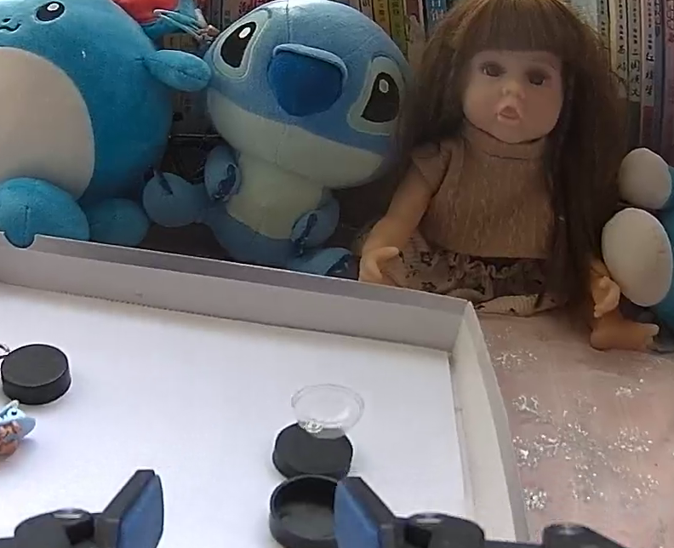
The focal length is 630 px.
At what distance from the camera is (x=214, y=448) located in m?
0.258

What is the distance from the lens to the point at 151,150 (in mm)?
407

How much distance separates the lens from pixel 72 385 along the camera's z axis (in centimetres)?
27.8

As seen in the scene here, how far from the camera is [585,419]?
31.0 centimetres

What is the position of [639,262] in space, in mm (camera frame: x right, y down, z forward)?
(194, -11, 374)

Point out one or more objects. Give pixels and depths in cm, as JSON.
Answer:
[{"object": "black cap", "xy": [304, 516], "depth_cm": 22.5}]

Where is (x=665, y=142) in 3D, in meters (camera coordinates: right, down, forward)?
(0.281, -0.115, 0.481)

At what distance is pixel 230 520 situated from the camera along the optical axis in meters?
0.224

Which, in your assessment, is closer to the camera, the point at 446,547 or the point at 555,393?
the point at 446,547

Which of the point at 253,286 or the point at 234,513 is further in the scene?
the point at 253,286

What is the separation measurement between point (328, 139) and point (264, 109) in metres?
0.044

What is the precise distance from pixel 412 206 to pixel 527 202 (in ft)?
0.253

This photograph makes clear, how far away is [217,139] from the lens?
432mm

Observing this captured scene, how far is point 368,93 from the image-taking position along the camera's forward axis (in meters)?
0.382

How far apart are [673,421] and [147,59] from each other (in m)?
0.387

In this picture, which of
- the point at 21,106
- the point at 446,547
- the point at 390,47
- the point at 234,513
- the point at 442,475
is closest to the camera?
the point at 446,547

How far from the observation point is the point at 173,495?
0.754 ft

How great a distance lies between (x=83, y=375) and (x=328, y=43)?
0.239m
